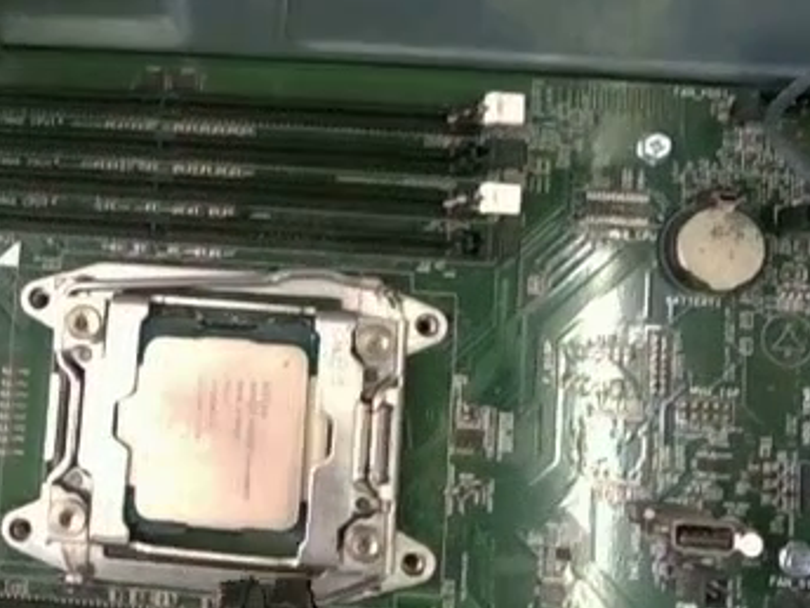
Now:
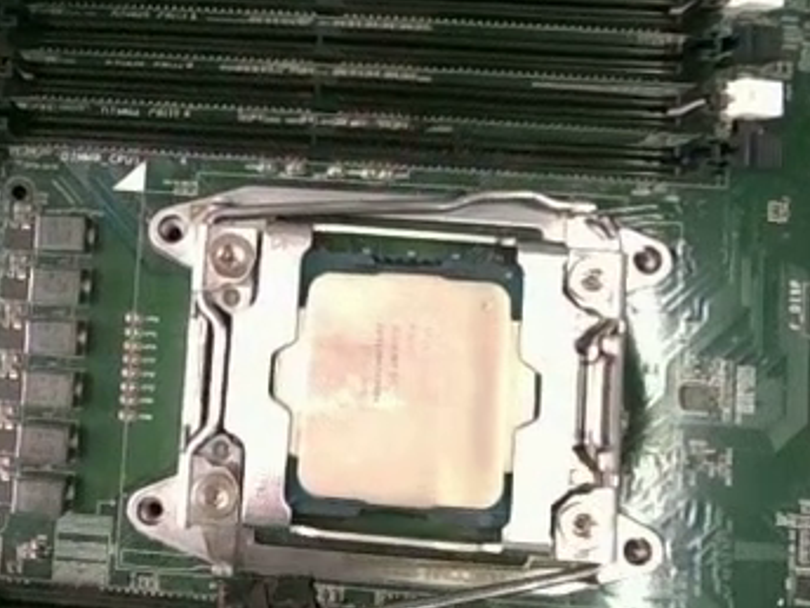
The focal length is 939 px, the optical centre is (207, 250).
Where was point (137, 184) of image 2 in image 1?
[13, 260]
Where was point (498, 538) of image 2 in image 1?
[295, 554]
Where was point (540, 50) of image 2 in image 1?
[341, 151]
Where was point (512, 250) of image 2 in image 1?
[311, 318]
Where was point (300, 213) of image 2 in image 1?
[142, 286]
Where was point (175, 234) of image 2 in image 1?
[42, 302]
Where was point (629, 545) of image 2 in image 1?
[407, 559]
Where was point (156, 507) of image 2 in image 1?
[25, 527]
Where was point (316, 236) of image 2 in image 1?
[153, 306]
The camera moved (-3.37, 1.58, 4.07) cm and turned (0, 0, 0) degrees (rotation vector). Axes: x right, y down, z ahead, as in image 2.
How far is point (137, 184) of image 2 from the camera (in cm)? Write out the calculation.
In image 1: (13, 260)
Lens distortion: small
With the camera's turn undone = (13, 260) rotated by (0, 0, 0) degrees = (13, 260)
Shift in x = 13 - 137 = -124 px
Pixels from centre = 13 - 207 = -194 px
Depth = (focal length * move right - pixels from centre * move ahead) / shift = (939 * (-3.37) - (-194) * 4.07) / (-124) = (-3164.43 - (-789.58)) / (-124) = -2374.85 / (-124) = 19.2 cm
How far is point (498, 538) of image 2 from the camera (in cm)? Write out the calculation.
In image 1: (295, 554)
Lens distortion: small
With the camera's turn undone = (295, 554) rotated by (0, 0, 0) degrees = (295, 554)
Shift in x = 295 - 498 = -203 px
Pixels from centre = 295 - 207 = 88 px
Depth = (focal length * move right - pixels from centre * move ahead) / shift = (939 * (-3.37) - 88 * 4.07) / (-203) = (-3164.43 - 358.16) / (-203) = -3522.59 / (-203) = 17.4 cm
